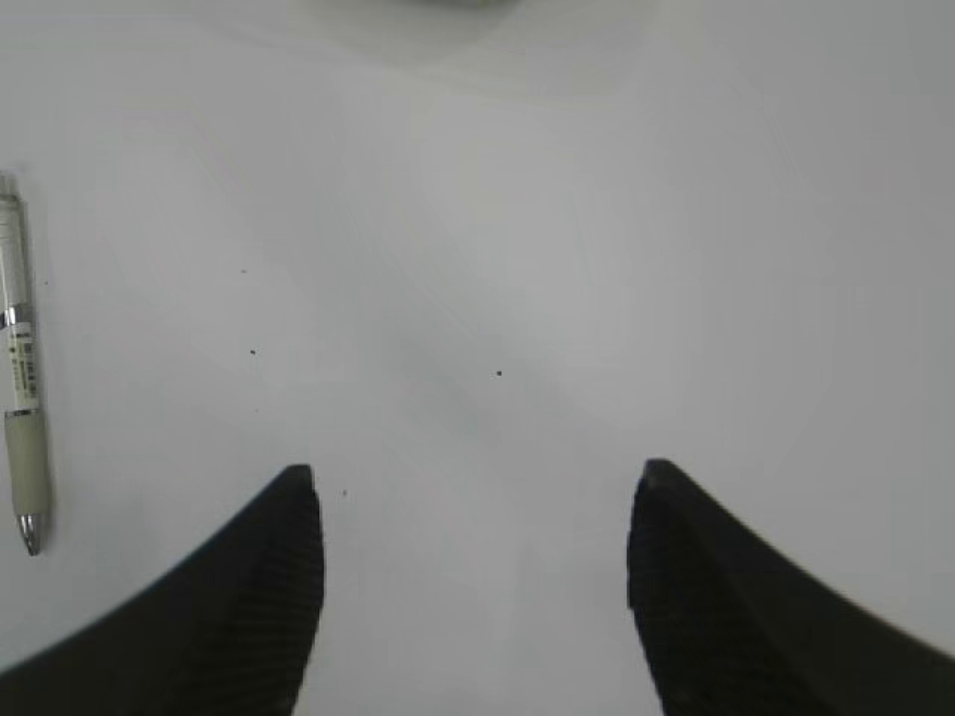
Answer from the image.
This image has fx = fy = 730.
Along the tool axis, the pen located at (20, 404) sits beyond the tool tip by 15 cm.
Centering the tool tip on the pen located at (20, 404) calls for a sideways translation of 17 cm left.
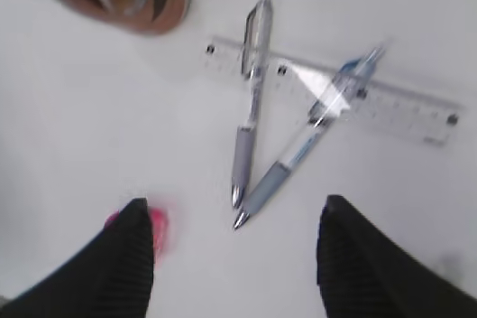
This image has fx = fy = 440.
Along the tool axis, the pens located at (252, 116) sits beyond the tool tip by 16 cm.
Centering the tool tip on the sharpener located at (160, 229) calls for a sideways translation of 5 cm left.
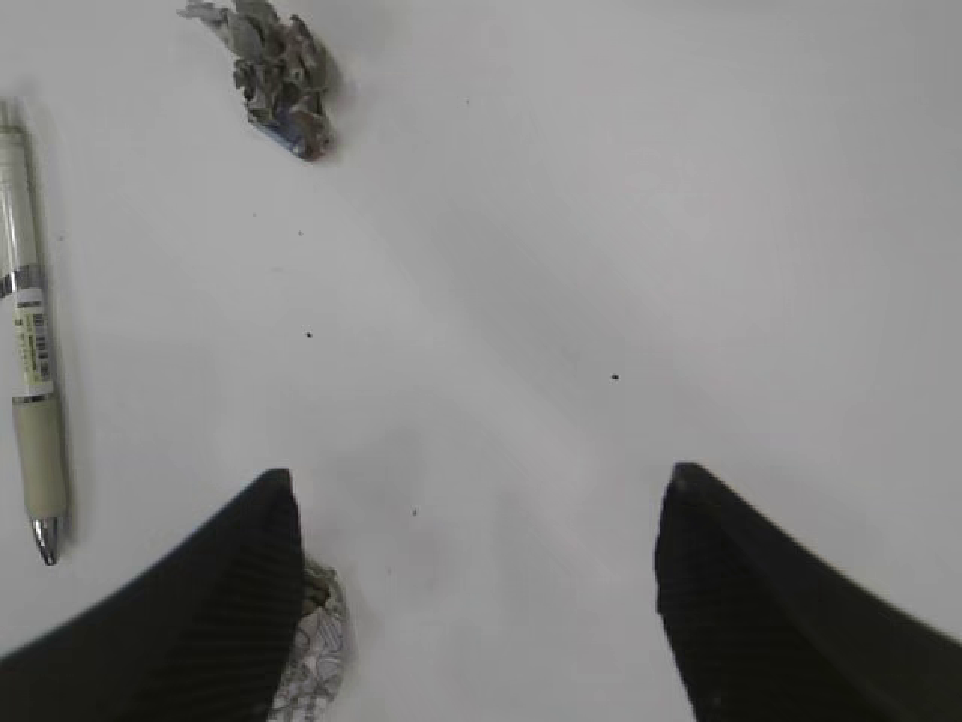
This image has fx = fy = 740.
Along the tool axis, the pale green pen located at (29, 337) sits beyond the tool tip by 11 cm.
Centering the tool tip on the pale green pen located at (29, 337) calls for a sideways translation of 14 cm left.
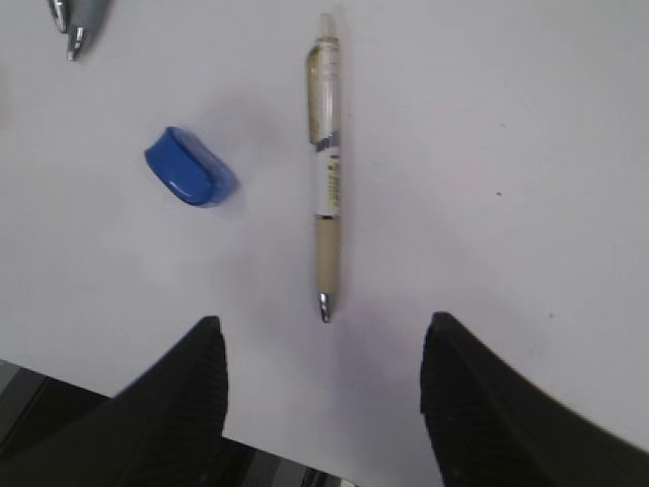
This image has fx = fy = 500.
Along the tool axis, the beige pen located at (325, 192) sits beyond the tool tip by 13 cm.
Centering the tool tip on the blue sharpener located at (190, 166) calls for a sideways translation of 5 cm left.
